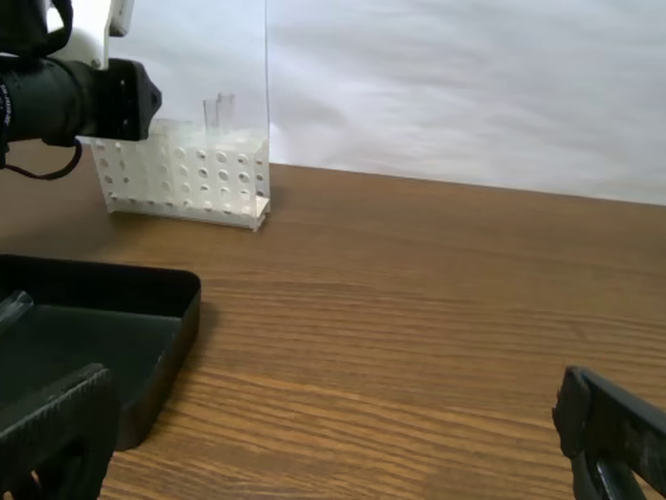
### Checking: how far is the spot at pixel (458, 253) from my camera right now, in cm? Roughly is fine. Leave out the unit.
48

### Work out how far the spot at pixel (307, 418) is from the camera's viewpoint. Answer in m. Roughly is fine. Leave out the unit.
0.30

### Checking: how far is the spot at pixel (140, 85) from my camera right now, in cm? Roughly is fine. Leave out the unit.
39

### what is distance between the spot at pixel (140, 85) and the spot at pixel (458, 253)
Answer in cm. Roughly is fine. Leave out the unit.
34

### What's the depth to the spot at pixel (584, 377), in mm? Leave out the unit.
90

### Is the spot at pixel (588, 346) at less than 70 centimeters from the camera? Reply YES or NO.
YES

